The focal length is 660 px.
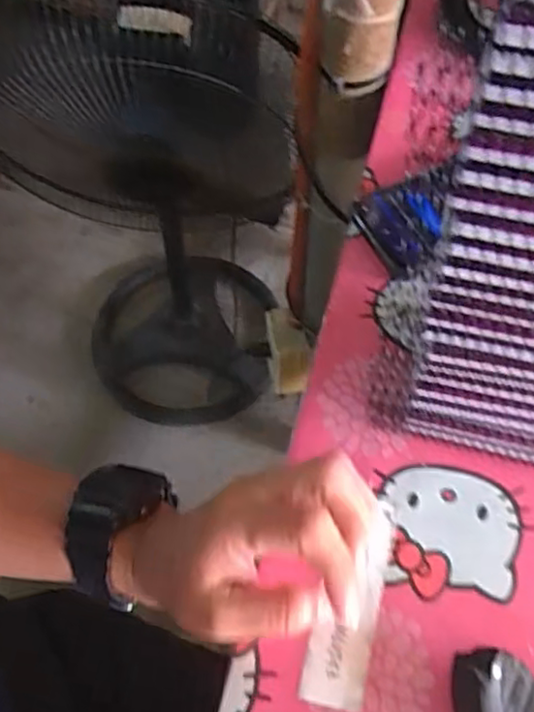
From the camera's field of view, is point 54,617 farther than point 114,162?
No

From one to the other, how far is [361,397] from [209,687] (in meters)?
0.20

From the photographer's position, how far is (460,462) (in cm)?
38.0

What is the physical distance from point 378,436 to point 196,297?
1.11 metres

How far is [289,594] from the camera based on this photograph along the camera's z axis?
274 millimetres

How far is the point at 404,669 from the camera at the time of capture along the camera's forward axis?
327 millimetres

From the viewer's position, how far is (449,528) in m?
0.36

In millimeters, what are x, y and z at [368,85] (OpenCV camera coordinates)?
(85, -225, 542)

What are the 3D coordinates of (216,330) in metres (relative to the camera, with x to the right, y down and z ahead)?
(-0.103, -0.052, 1.338)

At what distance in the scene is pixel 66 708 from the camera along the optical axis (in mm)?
365

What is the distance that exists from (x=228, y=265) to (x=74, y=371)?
403 mm

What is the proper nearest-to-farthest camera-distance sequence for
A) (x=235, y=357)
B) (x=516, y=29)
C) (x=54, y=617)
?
1. (x=516, y=29)
2. (x=54, y=617)
3. (x=235, y=357)

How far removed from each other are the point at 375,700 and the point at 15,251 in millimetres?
1458

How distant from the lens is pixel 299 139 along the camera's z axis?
673 millimetres

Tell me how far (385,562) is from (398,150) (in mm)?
306

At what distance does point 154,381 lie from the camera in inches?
53.52

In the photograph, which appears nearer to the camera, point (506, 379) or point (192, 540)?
point (192, 540)

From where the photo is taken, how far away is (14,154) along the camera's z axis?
821mm

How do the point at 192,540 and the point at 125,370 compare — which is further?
the point at 125,370

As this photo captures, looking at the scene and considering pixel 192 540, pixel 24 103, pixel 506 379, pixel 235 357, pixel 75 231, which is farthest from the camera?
pixel 75 231

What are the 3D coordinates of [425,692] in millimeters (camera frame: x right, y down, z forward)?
(78, 165, 322)

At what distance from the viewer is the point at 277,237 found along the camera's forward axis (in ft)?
5.10

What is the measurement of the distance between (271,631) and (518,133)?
21.4 cm
